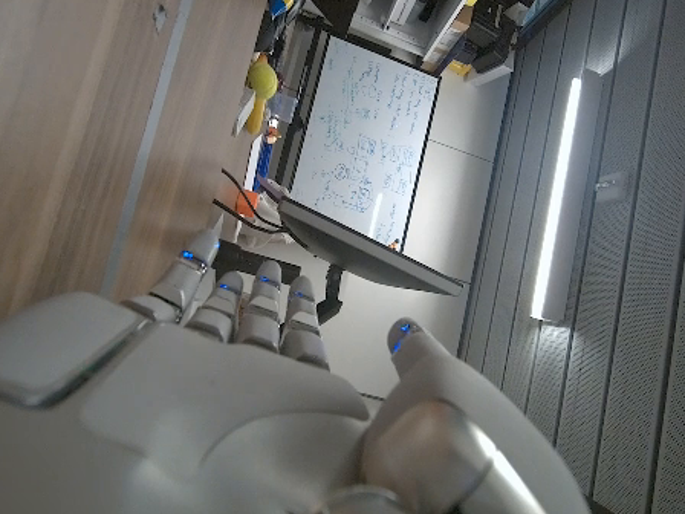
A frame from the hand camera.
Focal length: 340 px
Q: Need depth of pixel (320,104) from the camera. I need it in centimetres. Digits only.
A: 212.6
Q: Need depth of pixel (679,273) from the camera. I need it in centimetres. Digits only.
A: 132.0
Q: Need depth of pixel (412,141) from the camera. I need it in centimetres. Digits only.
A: 224.7
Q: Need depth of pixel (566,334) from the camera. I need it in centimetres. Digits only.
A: 169.8
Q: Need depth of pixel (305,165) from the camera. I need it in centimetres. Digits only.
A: 208.5
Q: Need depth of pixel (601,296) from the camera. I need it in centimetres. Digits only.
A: 158.5
